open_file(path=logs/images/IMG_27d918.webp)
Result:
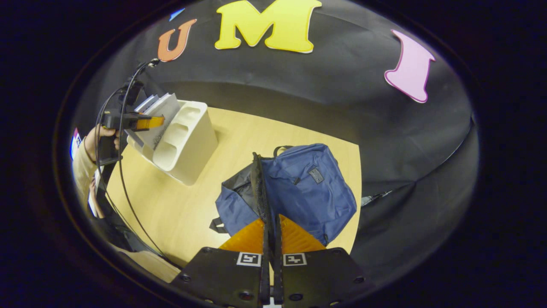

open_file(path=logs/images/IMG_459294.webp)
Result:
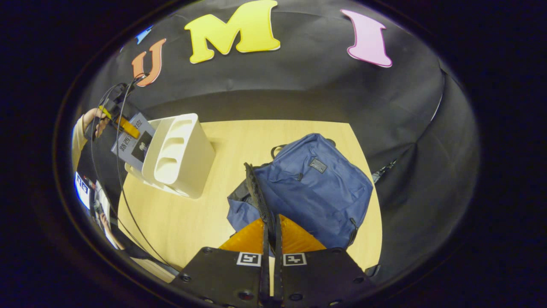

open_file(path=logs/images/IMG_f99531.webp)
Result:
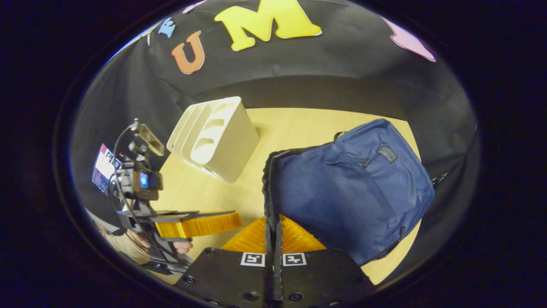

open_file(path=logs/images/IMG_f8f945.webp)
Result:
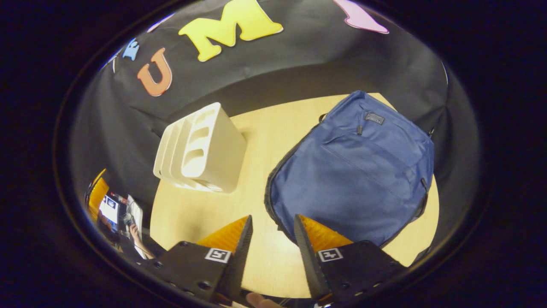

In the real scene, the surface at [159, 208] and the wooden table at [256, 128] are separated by 665 mm, point to point.
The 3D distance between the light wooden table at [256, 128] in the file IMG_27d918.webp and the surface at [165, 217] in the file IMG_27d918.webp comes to 542 mm.
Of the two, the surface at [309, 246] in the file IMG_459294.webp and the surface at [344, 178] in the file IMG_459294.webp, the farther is the surface at [344, 178] in the file IMG_459294.webp.
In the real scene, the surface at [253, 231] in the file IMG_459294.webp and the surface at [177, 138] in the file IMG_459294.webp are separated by 374 mm, point to point.
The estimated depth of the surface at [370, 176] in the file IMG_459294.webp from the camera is 412 mm.
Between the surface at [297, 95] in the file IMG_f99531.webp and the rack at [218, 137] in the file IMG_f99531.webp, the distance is 366 mm.
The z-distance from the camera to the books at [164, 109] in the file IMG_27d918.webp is 288 mm.
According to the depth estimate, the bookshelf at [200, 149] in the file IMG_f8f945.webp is 337 mm from the camera.
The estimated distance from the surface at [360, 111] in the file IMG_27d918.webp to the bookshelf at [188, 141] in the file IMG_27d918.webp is 557 mm.
